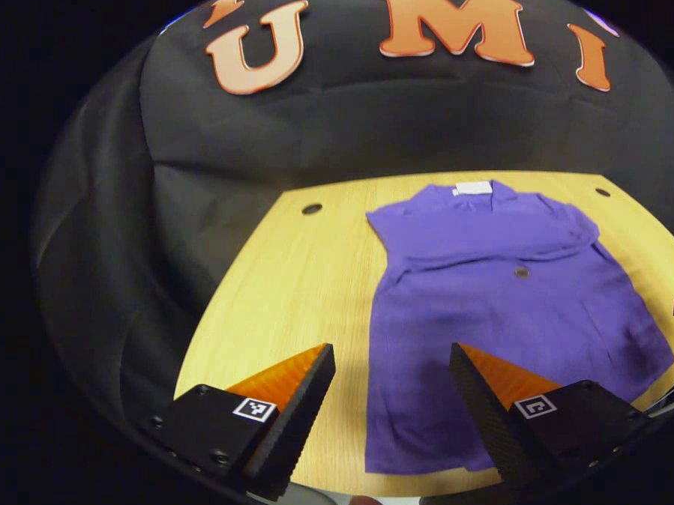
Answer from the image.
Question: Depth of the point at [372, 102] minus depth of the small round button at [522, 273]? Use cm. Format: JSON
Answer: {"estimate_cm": 19.6}

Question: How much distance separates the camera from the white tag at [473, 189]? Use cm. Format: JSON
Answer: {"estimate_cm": 51.3}

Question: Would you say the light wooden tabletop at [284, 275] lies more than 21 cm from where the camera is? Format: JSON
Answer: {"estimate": true}

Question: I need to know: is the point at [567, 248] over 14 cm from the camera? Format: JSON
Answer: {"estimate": true}

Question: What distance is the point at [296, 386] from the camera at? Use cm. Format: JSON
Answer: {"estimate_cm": 9.6}

